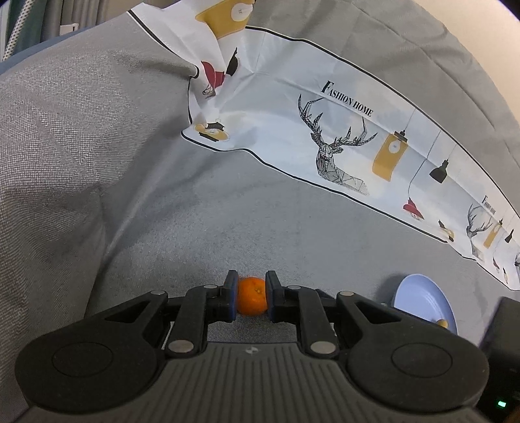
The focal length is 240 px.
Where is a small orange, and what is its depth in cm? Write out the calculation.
Location: (252, 300)
Edges: (252, 276), (252, 316)
Size in pixels = 316 − 276 = 40 px
Real size ≈ 3.8 cm
Depth = focal length × real size ÷ size in pixels = 240 × 3.8 ÷ 40 = 22.8 cm
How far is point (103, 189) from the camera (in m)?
0.14
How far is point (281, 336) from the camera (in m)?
0.23
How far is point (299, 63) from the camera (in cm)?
38.1
